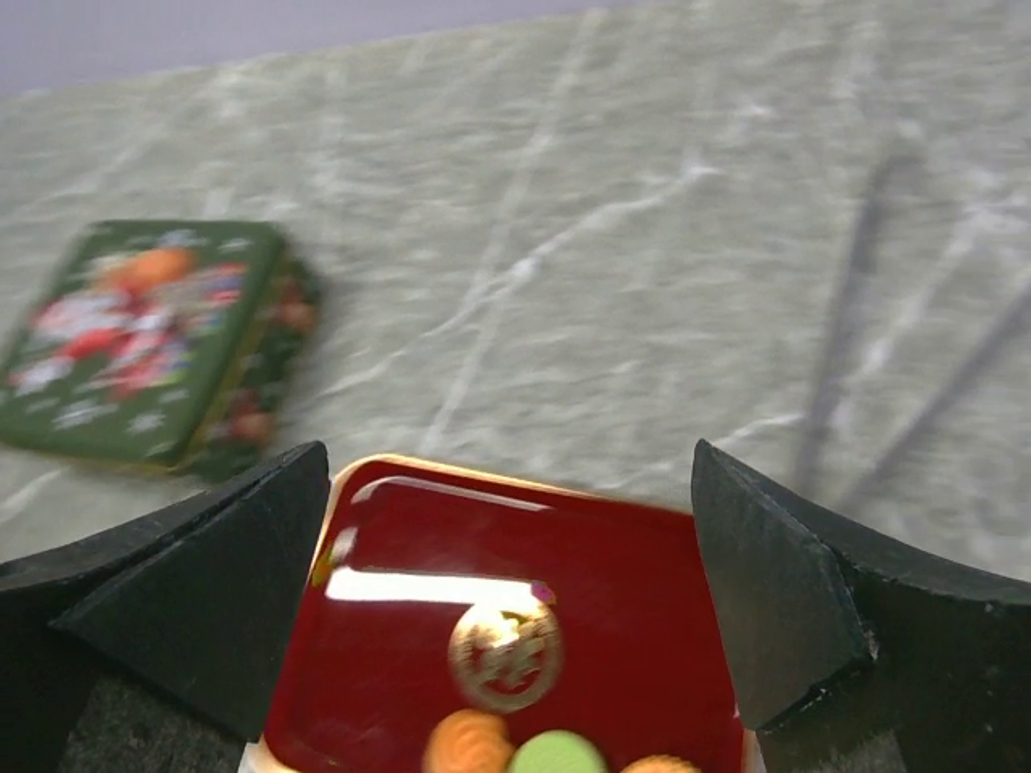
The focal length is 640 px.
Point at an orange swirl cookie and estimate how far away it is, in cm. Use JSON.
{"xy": [471, 739], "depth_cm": 29.7}
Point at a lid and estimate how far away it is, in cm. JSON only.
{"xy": [542, 607], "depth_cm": 32.8}
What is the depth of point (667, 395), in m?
0.370
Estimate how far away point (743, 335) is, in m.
0.377
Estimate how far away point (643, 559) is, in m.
0.329
